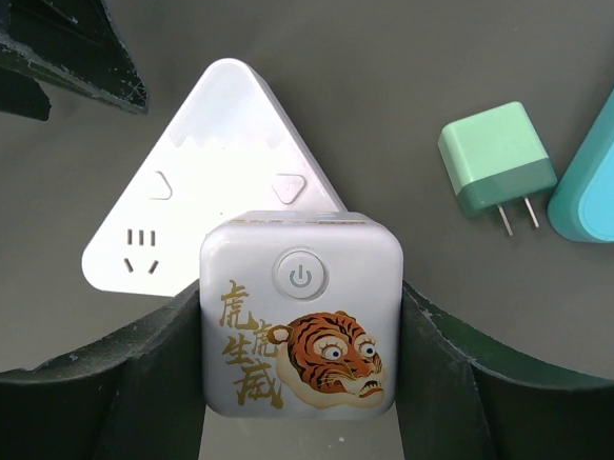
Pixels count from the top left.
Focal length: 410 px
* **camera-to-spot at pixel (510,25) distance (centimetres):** 22
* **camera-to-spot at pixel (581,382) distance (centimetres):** 6
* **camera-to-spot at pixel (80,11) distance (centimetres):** 16
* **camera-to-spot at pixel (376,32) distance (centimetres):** 23
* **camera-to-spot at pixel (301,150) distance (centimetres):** 19
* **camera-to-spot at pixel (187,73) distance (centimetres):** 25
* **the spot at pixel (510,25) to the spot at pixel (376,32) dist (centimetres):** 7
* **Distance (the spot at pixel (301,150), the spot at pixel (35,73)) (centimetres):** 11
